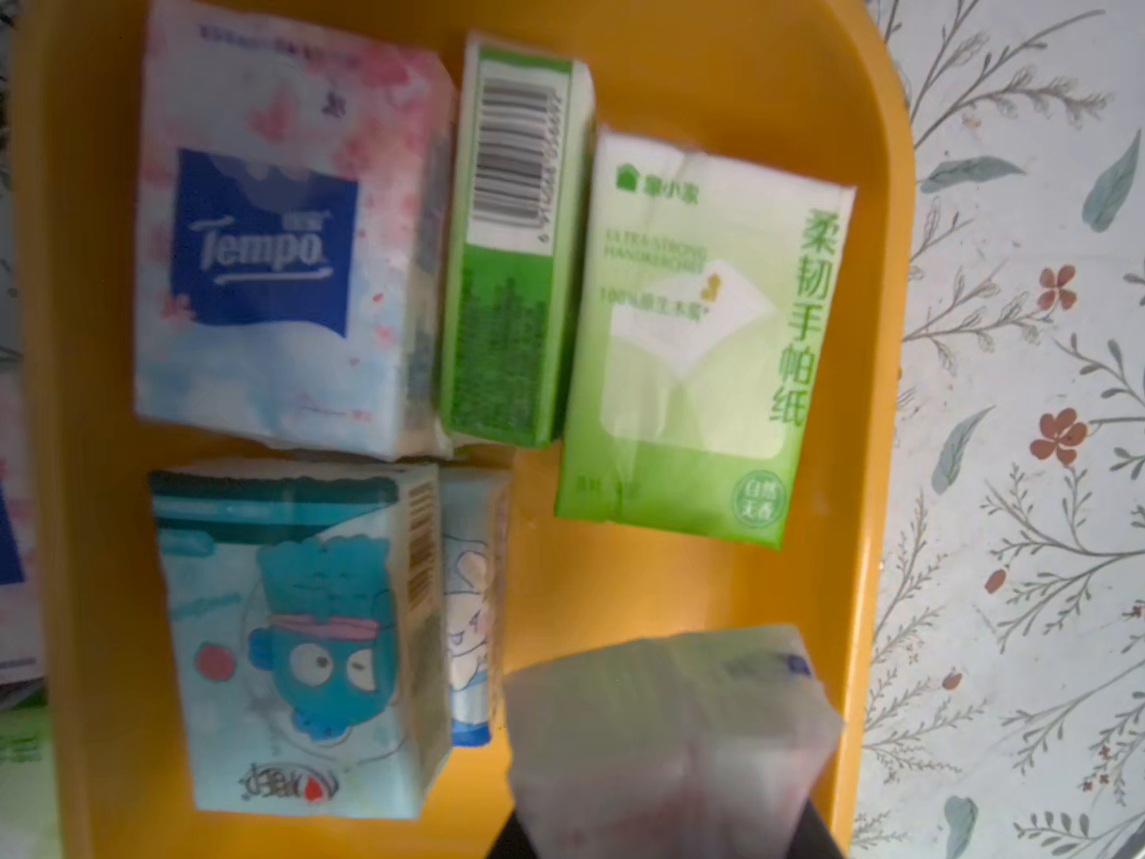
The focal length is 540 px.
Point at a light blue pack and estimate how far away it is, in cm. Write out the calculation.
Pixel: (298, 550)
Edges: (293, 462), (310, 815)
Apparent span = √((310 − 293)² + (815 − 462)²) = 353 px
Real span ≈ 7.4 cm
Distance from the camera = focal length × real span / apparent span = 540 × 7.4 / 353 = 11.3 cm
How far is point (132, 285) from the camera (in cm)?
10.5
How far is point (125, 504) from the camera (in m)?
0.108
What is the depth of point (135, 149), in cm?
10.3
